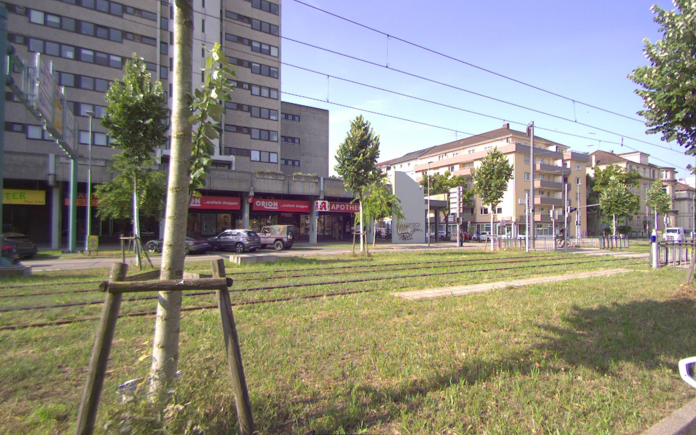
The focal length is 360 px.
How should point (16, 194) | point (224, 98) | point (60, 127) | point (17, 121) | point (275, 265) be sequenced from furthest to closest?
point (17, 121), point (16, 194), point (60, 127), point (275, 265), point (224, 98)

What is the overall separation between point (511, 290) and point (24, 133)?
45500mm

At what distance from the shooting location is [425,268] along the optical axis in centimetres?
1159

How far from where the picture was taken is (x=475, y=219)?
65493 mm

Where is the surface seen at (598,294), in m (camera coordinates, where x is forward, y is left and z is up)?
(7.18, -4.99, -1.43)

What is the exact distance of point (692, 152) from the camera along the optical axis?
7.38 metres

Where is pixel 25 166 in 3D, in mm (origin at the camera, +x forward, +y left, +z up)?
(24877, 22633, 3557)

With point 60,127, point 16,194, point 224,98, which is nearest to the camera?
point 224,98

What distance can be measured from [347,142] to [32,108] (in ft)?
41.1

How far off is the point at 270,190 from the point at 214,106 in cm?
3787

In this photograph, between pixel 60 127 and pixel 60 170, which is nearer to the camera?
pixel 60 127

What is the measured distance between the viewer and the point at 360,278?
31.8 ft

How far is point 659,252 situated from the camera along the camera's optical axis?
13050 millimetres

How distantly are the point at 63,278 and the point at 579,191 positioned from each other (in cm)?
7702

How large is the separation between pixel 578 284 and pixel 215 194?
99.8 feet

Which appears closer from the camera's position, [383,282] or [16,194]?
[383,282]

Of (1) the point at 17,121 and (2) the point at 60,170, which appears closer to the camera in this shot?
(2) the point at 60,170

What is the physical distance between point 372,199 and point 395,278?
24.3m

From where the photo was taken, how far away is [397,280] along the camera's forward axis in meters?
9.37

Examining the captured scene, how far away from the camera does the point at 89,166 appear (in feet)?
87.7

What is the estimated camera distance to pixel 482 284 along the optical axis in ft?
27.8

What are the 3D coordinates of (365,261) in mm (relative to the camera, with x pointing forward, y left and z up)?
(13905, -579, -1553)

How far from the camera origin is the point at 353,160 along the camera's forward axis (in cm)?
1737
